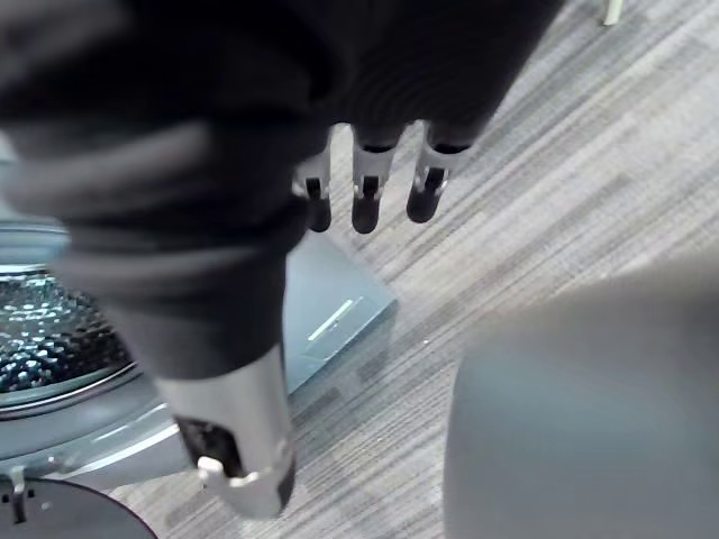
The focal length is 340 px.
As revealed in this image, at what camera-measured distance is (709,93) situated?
0.52m

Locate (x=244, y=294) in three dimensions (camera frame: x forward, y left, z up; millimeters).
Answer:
(48, 15, -2)

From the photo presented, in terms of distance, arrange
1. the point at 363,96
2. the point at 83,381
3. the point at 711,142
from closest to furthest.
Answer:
the point at 363,96, the point at 83,381, the point at 711,142

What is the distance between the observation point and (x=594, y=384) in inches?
4.01

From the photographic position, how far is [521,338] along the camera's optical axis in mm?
122

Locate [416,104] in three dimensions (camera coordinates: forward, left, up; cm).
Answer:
(6.4, -1.2, 3.3)

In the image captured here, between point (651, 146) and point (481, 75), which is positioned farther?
point (651, 146)

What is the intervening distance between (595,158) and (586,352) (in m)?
0.61

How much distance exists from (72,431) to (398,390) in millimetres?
462

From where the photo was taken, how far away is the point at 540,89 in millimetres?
640

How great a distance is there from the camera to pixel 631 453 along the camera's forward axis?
8.7 centimetres

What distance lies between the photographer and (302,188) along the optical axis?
12.9cm

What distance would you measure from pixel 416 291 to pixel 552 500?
0.55m

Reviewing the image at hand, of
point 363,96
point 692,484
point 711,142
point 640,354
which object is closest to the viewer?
point 363,96

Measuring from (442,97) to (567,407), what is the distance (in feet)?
0.30

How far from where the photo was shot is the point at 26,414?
399 mm

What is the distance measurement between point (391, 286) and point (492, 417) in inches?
21.68

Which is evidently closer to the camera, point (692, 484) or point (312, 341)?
point (692, 484)

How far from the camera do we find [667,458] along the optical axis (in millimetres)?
83

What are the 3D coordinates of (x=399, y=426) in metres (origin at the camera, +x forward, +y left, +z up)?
(0.584, -0.086, -0.246)

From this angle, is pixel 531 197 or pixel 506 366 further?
pixel 531 197

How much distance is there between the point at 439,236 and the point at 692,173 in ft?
1.26

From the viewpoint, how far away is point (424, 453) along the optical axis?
55.8 cm
